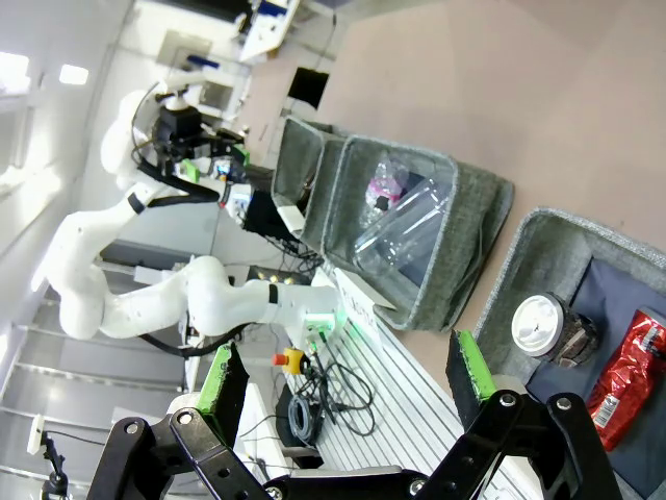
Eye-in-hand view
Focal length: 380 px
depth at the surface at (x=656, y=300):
26 centimetres.
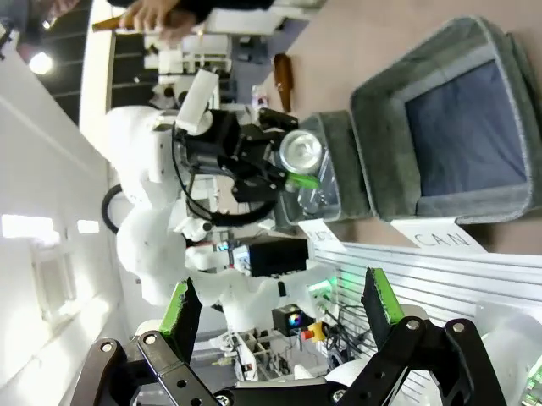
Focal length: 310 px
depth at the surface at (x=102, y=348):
9 centimetres.
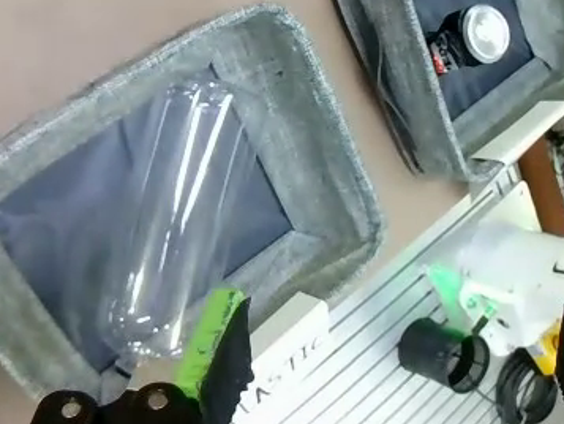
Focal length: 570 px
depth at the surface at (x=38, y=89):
40 centimetres.
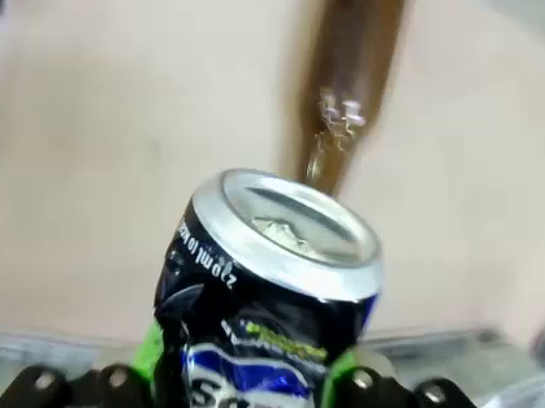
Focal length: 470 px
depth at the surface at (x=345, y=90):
27 centimetres.
